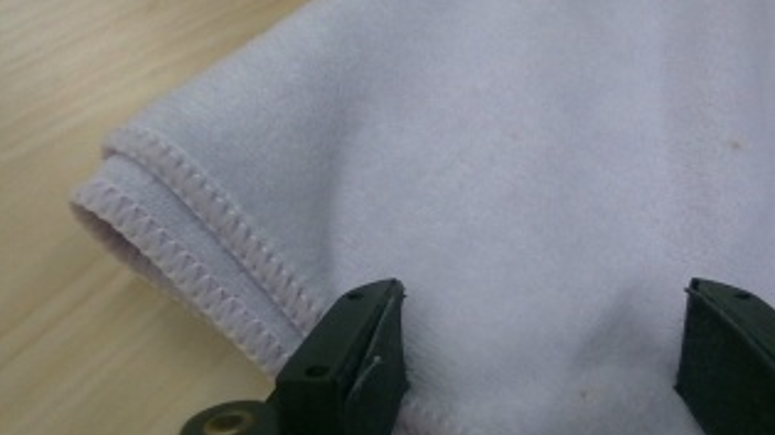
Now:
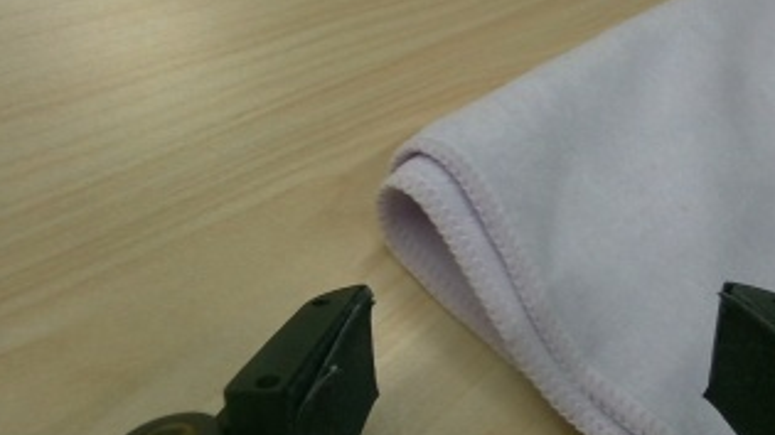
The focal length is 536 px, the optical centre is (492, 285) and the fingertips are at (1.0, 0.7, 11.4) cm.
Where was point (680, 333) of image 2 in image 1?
[496, 189]
